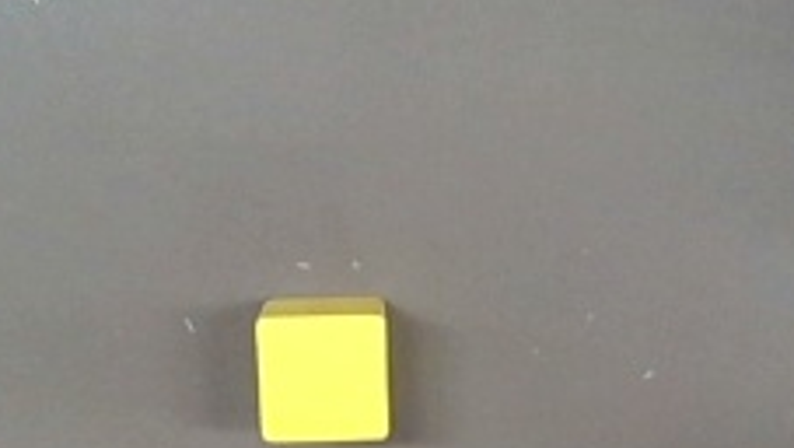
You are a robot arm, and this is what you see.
**Question:** Exceeds 80 mm in width: the yellow block?
**Answer:** No.

**Question:** Estimate how far from the lens the yellow block is.
**Answer:** I'd estimate 518 mm.

